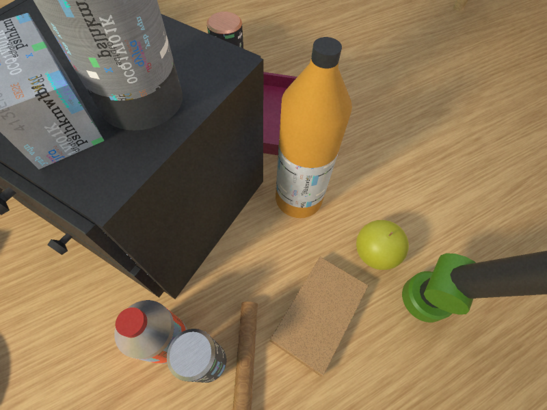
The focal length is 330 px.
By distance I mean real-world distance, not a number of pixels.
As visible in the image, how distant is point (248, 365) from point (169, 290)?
6.07 inches

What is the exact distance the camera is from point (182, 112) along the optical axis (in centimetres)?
34.9

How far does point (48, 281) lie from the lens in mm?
525

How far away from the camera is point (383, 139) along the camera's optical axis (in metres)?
0.69

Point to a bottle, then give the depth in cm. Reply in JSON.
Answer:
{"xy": [147, 331], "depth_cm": 37.2}

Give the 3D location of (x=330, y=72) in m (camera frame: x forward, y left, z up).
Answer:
(0.353, -0.061, 0.143)

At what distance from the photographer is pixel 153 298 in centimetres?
51.6

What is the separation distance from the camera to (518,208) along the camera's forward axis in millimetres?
615

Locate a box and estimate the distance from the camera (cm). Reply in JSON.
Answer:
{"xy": [39, 98], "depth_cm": 26.1}

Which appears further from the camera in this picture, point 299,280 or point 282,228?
point 282,228

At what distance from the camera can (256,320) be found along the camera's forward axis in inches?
19.37

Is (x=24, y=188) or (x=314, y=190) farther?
(x=314, y=190)

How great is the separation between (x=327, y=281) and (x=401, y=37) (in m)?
0.70

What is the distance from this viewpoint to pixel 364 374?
1.553 ft

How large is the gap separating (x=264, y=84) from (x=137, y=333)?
586 mm

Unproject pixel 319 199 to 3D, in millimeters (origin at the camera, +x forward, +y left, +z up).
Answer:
(553, -78, 10)

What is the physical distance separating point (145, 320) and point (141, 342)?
0.03 meters

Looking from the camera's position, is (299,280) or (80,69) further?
(299,280)

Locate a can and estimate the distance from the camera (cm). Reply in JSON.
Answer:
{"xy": [195, 357], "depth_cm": 35.7}

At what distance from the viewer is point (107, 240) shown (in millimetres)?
326
